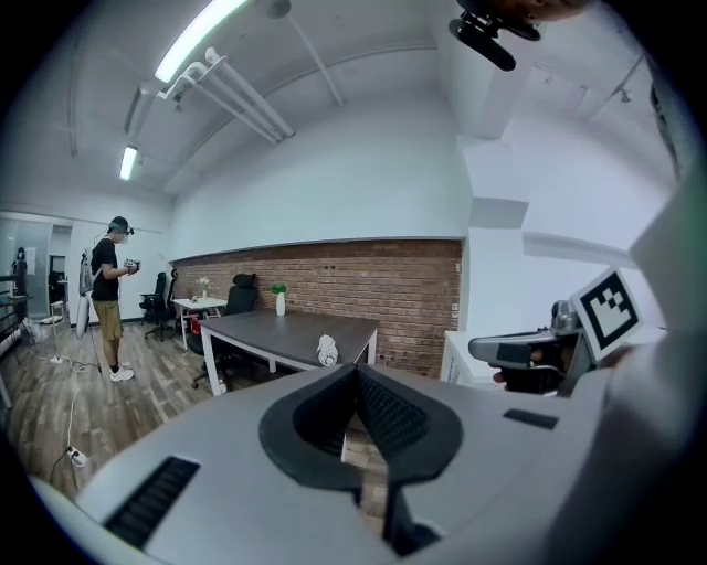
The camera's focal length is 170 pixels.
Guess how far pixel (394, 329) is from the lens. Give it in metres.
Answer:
1.336
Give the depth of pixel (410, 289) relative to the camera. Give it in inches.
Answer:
51.2
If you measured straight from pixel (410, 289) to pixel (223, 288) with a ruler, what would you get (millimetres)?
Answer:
2452
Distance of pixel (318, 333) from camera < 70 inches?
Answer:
Yes
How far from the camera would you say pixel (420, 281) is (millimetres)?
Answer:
1278
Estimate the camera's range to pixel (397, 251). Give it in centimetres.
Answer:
133.3
